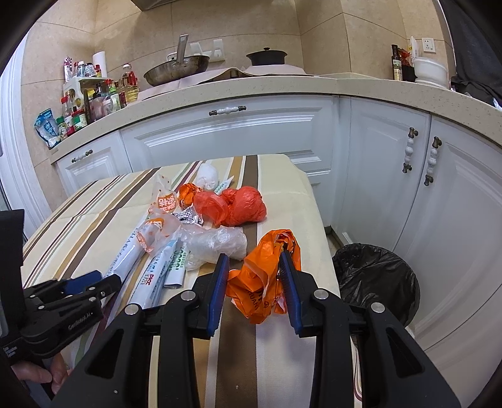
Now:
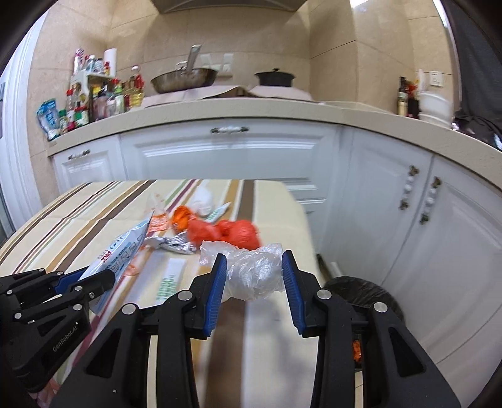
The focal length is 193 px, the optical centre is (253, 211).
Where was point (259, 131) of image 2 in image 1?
[256, 108]
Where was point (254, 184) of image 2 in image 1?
[257, 158]
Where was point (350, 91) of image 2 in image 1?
[343, 63]
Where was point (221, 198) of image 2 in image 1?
[225, 174]
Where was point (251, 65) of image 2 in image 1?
[241, 48]
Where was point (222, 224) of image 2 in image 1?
[227, 193]
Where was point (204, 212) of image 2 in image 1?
[210, 187]
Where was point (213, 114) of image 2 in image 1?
[210, 98]
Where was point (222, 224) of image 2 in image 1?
[226, 192]
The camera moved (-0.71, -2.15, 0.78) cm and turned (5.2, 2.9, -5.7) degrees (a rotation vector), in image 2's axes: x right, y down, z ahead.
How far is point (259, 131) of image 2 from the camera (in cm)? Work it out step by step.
In image 1: (256, 108)
Lens distortion: too large to triangulate
Depth by eye ≈ 59.8 cm
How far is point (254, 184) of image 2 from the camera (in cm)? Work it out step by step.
In image 1: (257, 158)
Lens distortion: small
Corrected for the turn = (257, 158) rotated by (-5.2, -2.9, 5.7) degrees = (252, 177)
Disparity in y = 177 - 184 = -7 px, too small to triangulate
Depth by eye ≈ 47.1 cm
